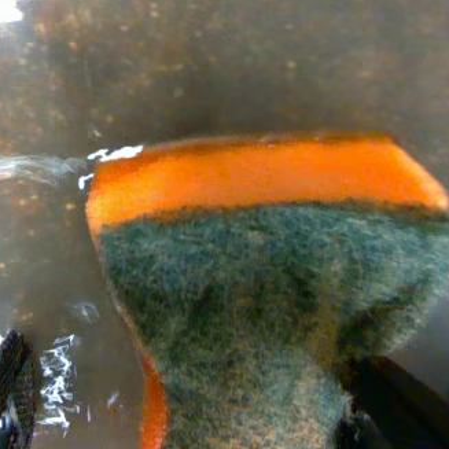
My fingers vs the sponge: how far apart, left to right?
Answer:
Right 0.6 inches.
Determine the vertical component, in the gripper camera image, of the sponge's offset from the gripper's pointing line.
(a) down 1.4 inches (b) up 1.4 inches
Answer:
(b)
